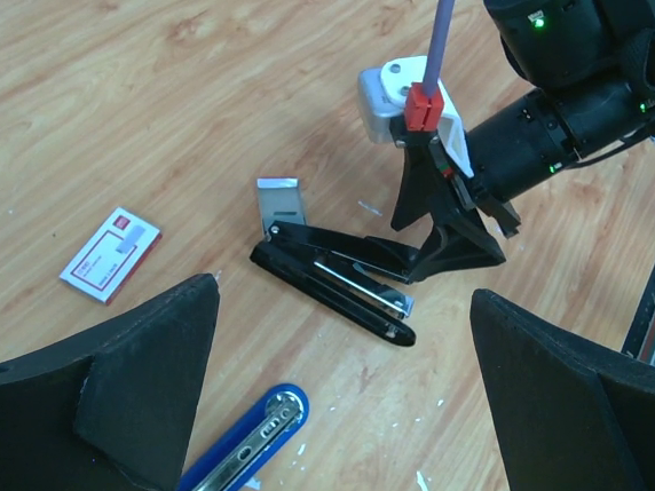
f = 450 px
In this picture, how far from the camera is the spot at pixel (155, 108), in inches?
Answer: 16.2 inches
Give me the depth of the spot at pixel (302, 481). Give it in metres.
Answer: 0.337 metres
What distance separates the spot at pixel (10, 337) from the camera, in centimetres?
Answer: 32.1 centimetres
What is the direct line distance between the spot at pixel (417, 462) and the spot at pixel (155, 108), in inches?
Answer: 15.1 inches
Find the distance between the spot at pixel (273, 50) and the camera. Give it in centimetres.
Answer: 47.0 centimetres
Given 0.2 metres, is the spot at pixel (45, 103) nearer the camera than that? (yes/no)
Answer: no
